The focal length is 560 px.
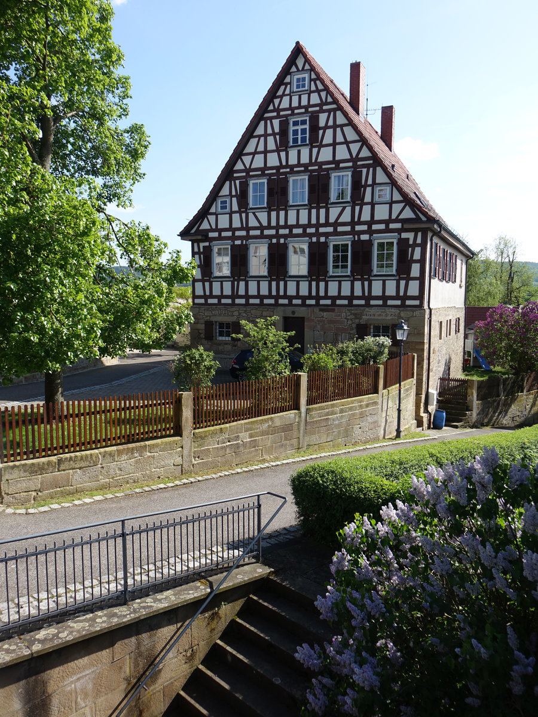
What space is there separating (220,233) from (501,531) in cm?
2389

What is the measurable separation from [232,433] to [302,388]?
266cm

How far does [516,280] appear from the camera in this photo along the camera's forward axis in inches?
2430

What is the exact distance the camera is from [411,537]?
4.73 meters

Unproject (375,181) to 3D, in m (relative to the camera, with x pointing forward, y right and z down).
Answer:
(23.17, 4.39, -7.29)

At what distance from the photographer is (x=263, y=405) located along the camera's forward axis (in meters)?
13.8

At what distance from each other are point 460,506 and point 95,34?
574 inches

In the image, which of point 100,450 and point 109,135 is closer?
point 100,450

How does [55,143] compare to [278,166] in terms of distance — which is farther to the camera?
[278,166]

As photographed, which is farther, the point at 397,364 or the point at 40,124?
the point at 397,364

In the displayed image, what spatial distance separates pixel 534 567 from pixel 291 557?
4.86m

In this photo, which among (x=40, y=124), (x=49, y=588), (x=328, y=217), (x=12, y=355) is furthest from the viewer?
(x=328, y=217)

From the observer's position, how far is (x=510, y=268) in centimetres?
6172

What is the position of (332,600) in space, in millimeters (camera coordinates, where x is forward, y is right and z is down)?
(4500, 508, 1935)

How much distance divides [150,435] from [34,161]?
326 inches

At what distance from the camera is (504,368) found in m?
29.8

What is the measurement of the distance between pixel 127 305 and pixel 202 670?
8.07m

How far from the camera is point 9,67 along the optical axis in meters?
14.1

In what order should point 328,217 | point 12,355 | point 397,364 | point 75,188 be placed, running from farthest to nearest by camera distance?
1. point 328,217
2. point 397,364
3. point 75,188
4. point 12,355

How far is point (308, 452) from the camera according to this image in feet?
49.3

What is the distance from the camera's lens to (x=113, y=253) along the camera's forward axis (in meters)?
14.3

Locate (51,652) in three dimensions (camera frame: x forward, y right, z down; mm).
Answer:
(5551, -2140, 2899)

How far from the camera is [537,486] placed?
3.91m
